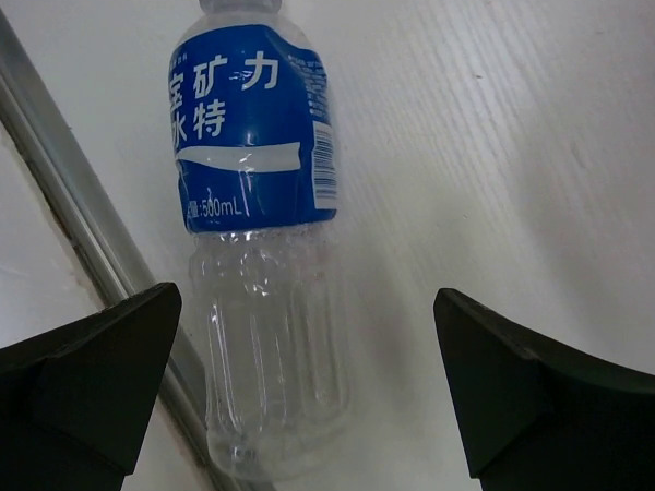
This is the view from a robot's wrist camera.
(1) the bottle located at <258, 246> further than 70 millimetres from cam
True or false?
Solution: True.
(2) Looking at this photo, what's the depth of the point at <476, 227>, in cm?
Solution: About 19.8 centimetres.
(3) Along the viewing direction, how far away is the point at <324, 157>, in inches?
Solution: About 6.5 inches.
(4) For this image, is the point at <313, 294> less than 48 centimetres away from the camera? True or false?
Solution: True.
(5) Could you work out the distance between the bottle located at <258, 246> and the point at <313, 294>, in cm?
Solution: About 4.7 centimetres.
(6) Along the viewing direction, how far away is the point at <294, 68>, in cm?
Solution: About 15.4 centimetres.
